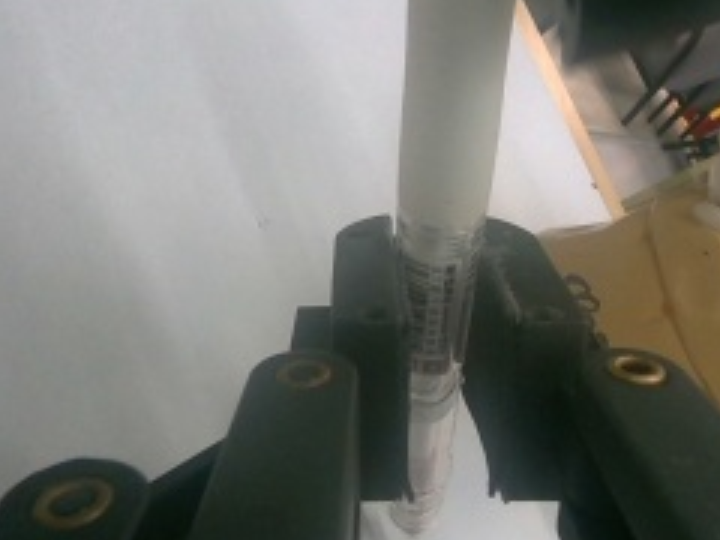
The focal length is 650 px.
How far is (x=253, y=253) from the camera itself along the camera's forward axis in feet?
0.528

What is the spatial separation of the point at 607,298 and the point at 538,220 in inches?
3.77

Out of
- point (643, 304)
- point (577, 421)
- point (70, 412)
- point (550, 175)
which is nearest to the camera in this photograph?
point (577, 421)

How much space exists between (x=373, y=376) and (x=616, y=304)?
0.461 ft

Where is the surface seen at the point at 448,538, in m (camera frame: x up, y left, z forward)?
(-0.071, -0.023, 0.169)

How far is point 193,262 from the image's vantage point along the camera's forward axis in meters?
0.147

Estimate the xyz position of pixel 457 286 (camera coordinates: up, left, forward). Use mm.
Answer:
(-2, -13, 88)

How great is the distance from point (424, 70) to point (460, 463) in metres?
0.139

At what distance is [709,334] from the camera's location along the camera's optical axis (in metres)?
0.179

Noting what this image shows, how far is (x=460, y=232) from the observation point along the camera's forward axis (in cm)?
8.3

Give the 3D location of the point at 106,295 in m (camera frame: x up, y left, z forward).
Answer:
(-0.005, 0.049, 0.129)

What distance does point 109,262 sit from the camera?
0.132 m

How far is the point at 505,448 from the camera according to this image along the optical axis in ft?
0.270

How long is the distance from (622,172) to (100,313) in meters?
2.785

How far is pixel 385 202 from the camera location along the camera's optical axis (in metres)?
0.211

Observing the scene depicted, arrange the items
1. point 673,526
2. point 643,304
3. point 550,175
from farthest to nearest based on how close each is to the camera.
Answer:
point 550,175, point 643,304, point 673,526

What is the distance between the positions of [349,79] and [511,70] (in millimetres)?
146

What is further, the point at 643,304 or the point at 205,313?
the point at 643,304

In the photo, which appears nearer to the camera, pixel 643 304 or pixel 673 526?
pixel 673 526

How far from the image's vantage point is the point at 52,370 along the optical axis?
116 mm

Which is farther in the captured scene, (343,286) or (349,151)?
(349,151)

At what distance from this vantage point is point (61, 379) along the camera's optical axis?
0.116 meters

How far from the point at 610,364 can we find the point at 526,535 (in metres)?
0.143
